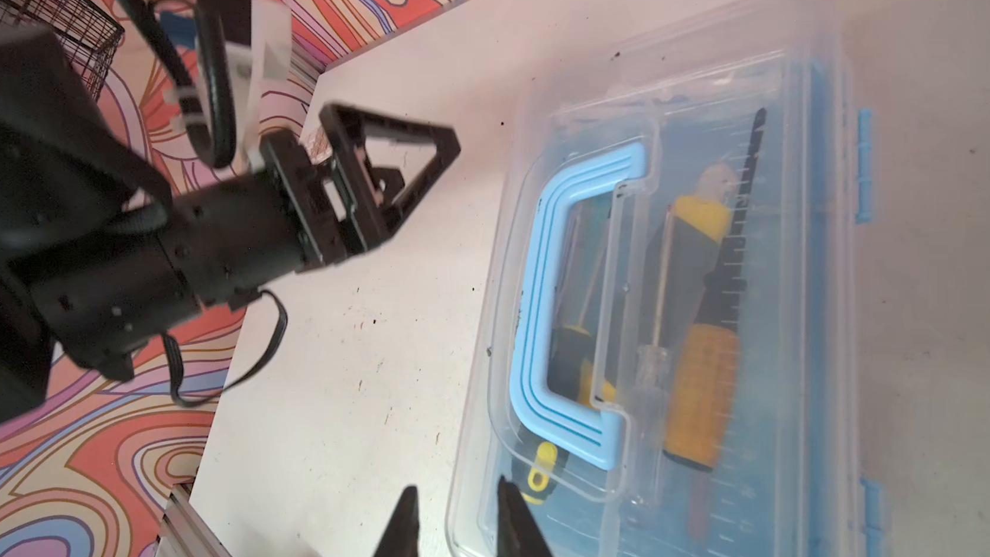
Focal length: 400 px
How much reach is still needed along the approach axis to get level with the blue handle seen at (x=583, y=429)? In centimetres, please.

Still 5.8 centimetres.

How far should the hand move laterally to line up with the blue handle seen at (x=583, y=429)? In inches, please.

2.2 inches right, more or less.

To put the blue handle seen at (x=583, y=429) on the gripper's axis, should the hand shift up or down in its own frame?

Move the gripper down.

